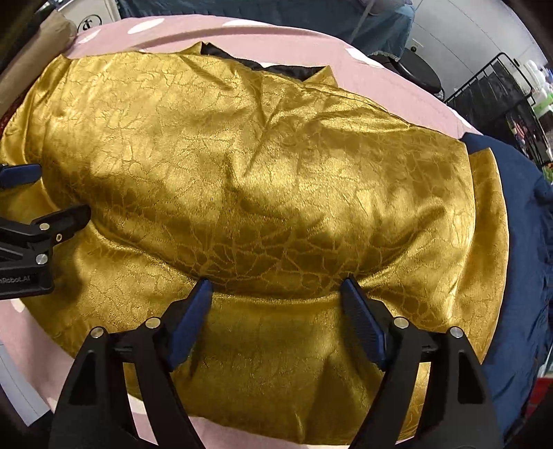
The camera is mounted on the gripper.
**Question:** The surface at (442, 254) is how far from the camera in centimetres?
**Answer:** 9.5 cm

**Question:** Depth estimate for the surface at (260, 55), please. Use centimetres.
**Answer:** 20.6 cm

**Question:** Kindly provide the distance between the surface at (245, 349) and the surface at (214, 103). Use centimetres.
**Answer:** 14.0 cm

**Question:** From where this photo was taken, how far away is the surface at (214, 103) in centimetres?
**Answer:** 11.0 cm

